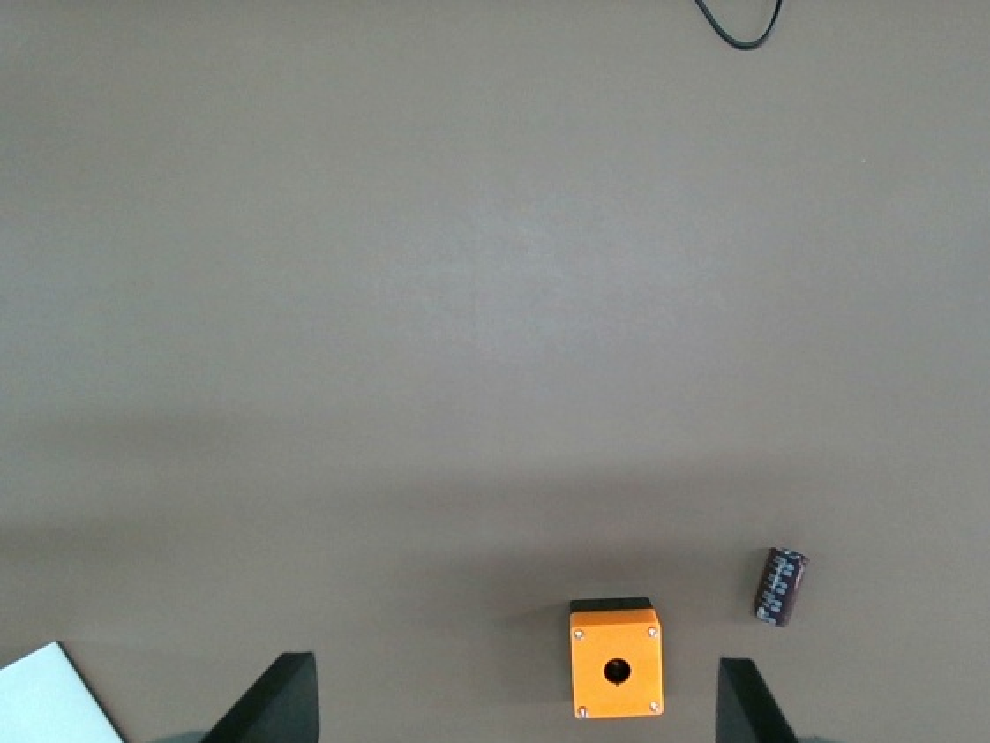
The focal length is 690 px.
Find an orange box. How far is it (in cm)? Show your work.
Pixel: (613, 634)
Edge pixels: (614, 598), (618, 717)
Size in pixels = √((618 - 614)² + (717 - 598)²) = 119 px
Real size ≈ 9.5 cm
Depth = focal length × real size / size in pixels = 690 × 9.5 / 119 = 55.1 cm
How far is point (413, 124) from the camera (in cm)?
56.3
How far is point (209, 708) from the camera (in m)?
0.610
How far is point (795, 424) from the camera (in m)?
0.592
